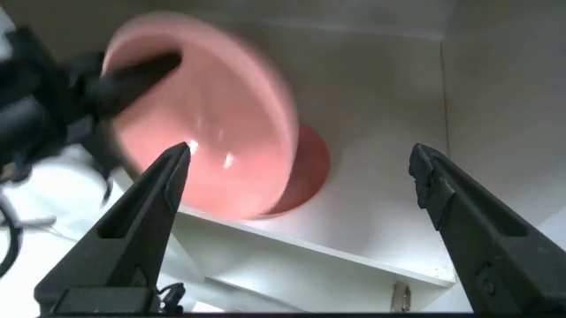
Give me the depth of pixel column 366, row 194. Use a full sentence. In camera coordinates, pixel column 366, row 194 has a depth of 33cm.
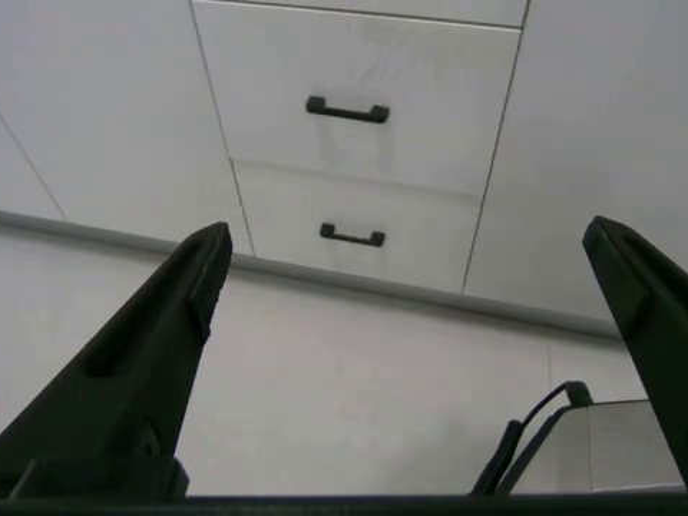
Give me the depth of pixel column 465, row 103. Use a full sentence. In camera coordinates, pixel column 465, row 103 has a depth of 53cm.
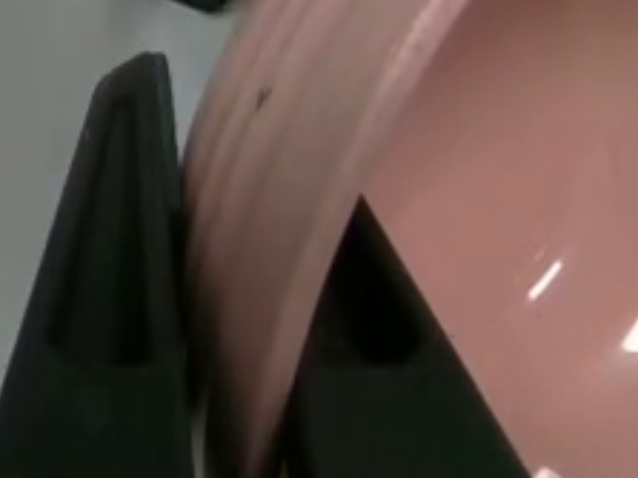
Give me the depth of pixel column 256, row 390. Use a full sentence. In camera coordinates, pixel column 256, row 390 has a depth of 8cm.
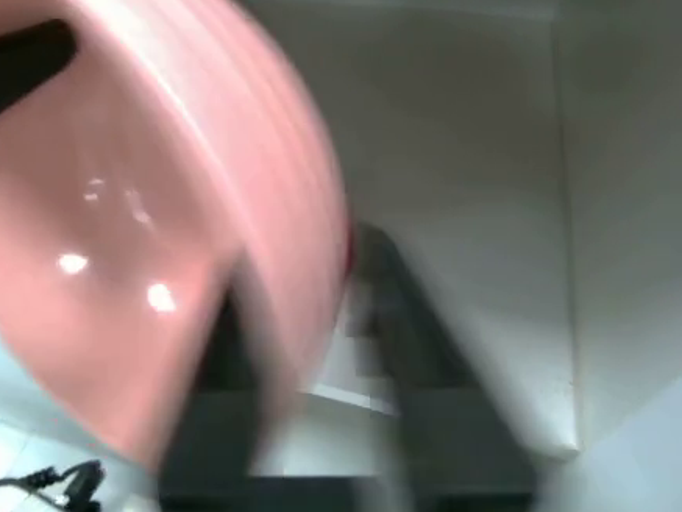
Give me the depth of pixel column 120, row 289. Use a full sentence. In camera coordinates, pixel column 120, row 289 has a depth of 15cm.
